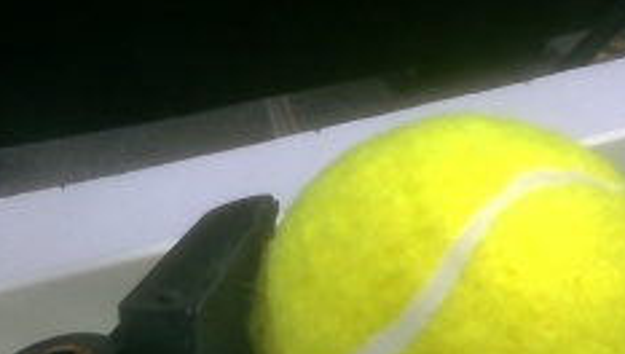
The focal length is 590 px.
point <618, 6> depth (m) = 1.148
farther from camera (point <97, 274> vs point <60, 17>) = point <60, 17>
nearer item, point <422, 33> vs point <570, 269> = point <570, 269>
